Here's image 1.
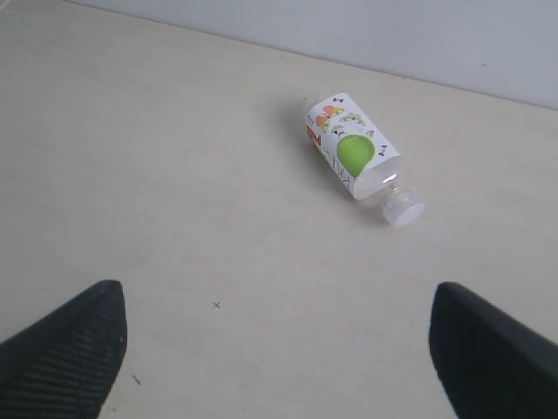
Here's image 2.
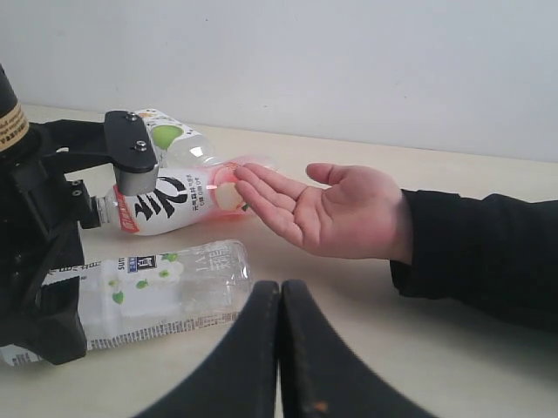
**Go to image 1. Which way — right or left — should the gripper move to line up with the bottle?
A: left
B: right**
B

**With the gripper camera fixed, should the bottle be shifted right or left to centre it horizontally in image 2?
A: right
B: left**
A

